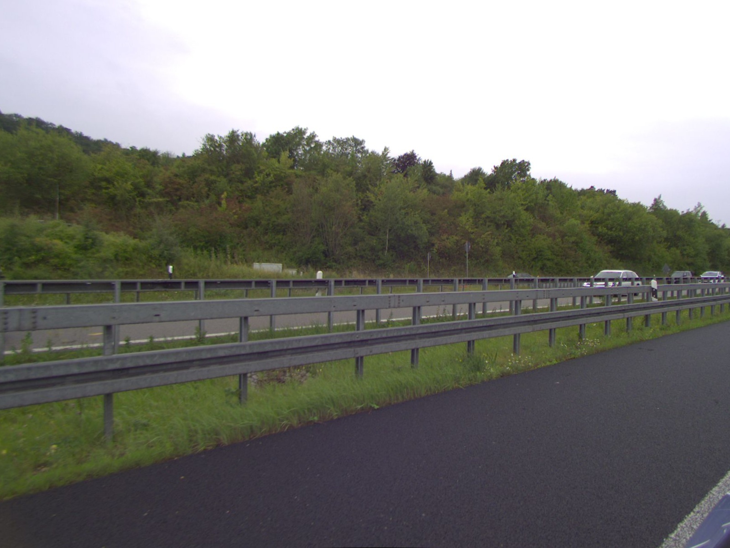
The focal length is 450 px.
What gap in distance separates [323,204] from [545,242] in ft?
94.7

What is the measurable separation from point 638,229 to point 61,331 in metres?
77.4

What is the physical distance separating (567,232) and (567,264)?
6.15 m

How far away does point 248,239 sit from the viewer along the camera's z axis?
44.5 meters

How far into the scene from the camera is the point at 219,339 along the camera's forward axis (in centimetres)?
819

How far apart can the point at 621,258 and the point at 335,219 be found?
4323 cm

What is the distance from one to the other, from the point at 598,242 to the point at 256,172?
168ft

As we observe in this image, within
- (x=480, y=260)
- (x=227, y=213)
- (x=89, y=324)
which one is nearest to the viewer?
(x=89, y=324)

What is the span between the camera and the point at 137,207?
1787 inches

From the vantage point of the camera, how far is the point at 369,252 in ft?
153

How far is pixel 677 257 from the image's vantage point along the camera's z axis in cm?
7430

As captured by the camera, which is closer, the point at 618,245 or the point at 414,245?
the point at 414,245

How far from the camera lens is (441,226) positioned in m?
52.5

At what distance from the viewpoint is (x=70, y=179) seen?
1730 inches

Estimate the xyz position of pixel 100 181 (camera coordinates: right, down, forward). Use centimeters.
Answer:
(-2719, -922, 4732)

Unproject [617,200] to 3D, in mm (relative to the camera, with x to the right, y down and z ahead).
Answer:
(39775, -11039, 69919)

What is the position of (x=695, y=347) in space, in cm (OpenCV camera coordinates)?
(659, 141, 886)

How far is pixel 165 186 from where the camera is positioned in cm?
4728

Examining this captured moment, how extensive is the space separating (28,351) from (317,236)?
39.7m

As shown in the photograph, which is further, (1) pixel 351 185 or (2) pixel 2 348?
(1) pixel 351 185

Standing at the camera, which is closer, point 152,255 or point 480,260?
point 152,255

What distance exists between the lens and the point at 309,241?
44.8m

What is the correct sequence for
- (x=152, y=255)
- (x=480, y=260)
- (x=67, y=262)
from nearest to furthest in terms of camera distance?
(x=67, y=262), (x=152, y=255), (x=480, y=260)
